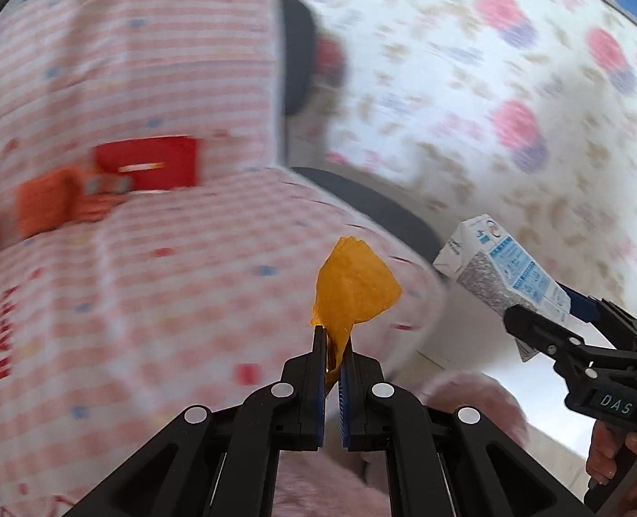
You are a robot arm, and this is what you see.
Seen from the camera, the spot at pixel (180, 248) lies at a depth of 245mm.
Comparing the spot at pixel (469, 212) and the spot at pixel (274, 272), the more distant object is the spot at pixel (469, 212).
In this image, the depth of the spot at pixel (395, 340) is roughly 232mm.
